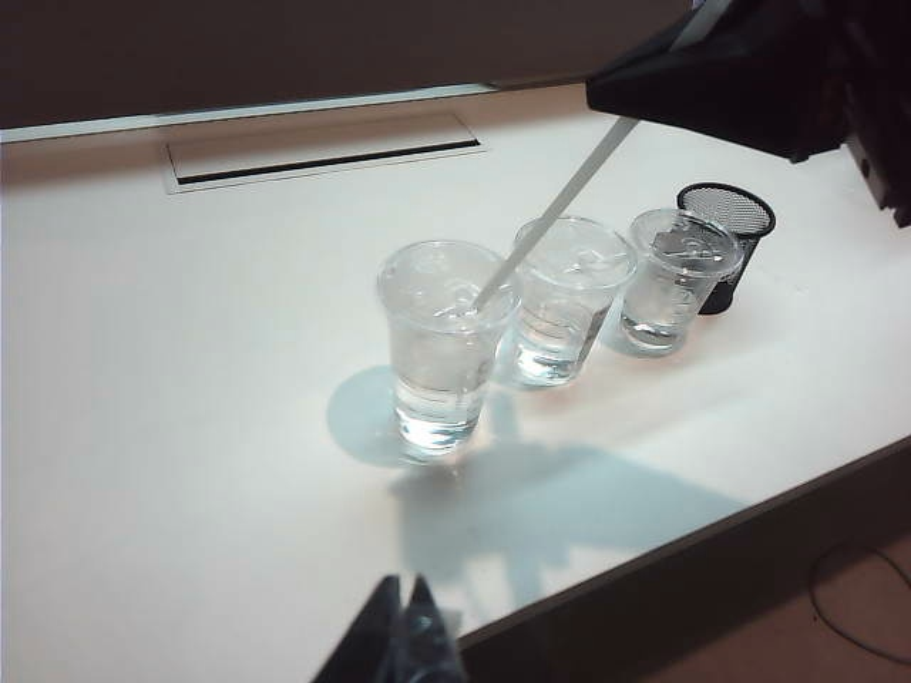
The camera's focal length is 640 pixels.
distance, fingertips to the straw near column 624, row 128 - 23 centimeters
